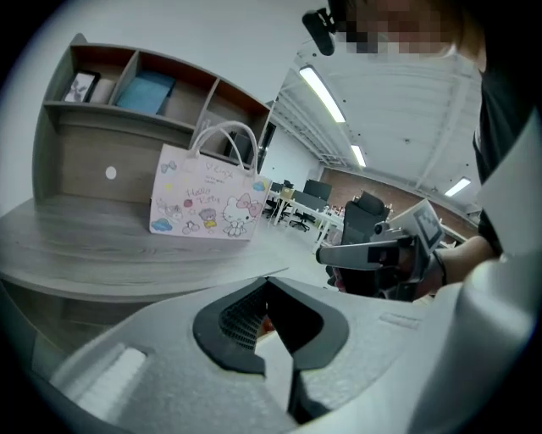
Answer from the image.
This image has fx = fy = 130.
(1) Estimate the camera's range to the bag at (207, 203).
Solution: Roughly 0.36 m.
(2) Is it more than 3 m from the camera to the spot at pixel (291, 178)? Reply YES or NO.
Solution: YES
(3) I want to know how far the spot at pixel (323, 145) is from the spot at pixel (351, 160).
Solution: Estimated: 1.22 m.
(4) The spot at pixel (171, 204) nearer to the lens than the spot at pixel (351, 160)? Reply YES or NO.
Solution: YES
(5) Estimate the camera's range to the spot at pixel (246, 99).
Solution: It's about 0.42 m away.
(6) Taking depth into account, what's the distance between the spot at pixel (246, 99) and the bag at (207, 203)?
Solution: I get 0.46 m.
(7) Which one is closer up, the spot at pixel (188, 210) or the spot at pixel (363, 177)?
Solution: Should be the spot at pixel (188, 210).
